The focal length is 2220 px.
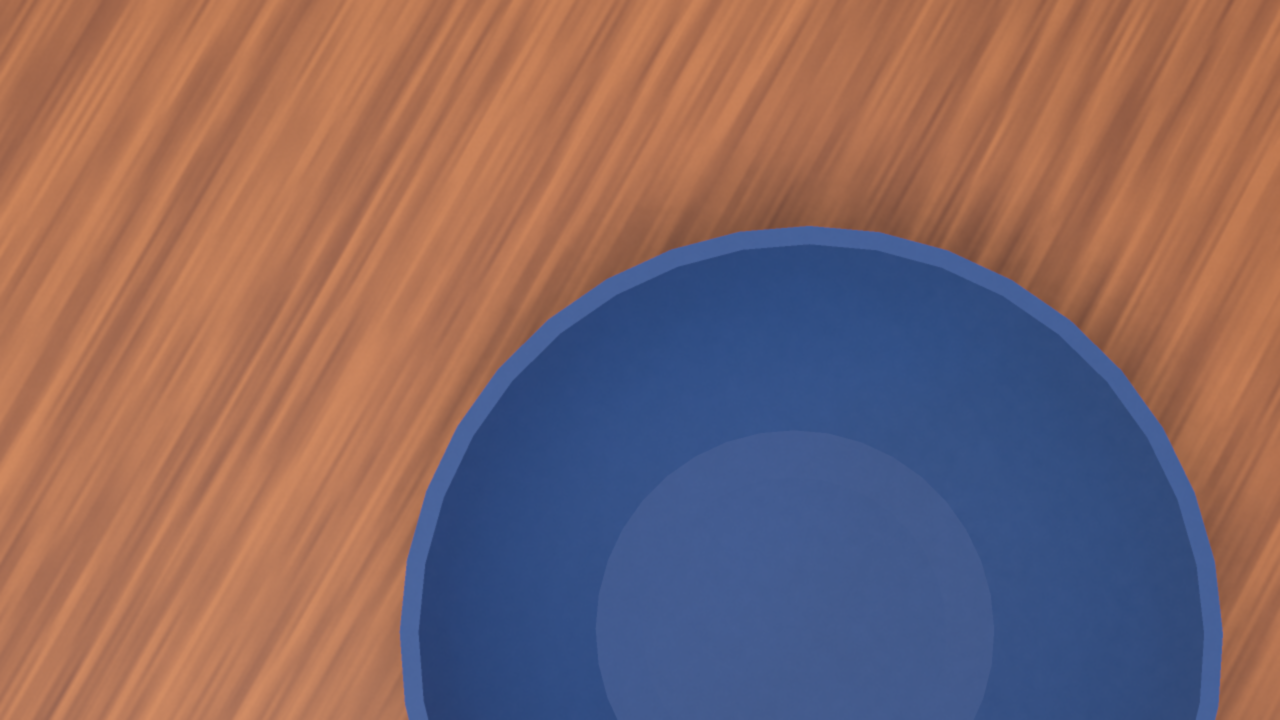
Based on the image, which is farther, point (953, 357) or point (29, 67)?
point (29, 67)

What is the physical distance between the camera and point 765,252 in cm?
36.1

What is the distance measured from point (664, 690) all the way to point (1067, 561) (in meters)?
0.07

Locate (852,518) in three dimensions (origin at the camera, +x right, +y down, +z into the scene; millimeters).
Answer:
(38, 28, 391)

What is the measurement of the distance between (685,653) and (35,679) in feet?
0.38

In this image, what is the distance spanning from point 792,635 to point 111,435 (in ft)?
0.41

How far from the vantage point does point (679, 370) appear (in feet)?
1.25

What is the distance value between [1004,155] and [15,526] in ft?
0.62

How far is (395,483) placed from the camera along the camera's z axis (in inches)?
15.58

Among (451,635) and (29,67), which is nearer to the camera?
(451,635)

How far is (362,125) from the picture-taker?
402mm

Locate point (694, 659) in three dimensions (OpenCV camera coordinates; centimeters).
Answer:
(1.0, 5.2, 38.9)

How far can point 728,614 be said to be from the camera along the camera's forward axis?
1.277 ft

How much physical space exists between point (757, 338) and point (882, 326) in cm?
2.1

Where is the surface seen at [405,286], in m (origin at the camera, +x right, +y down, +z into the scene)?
(-0.042, -0.013, 0.399)

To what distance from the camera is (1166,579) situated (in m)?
0.36

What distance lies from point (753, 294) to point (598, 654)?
0.07 metres

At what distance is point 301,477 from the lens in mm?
396

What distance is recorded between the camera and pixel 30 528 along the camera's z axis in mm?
395

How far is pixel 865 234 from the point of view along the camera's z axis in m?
0.36

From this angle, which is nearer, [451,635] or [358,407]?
[451,635]
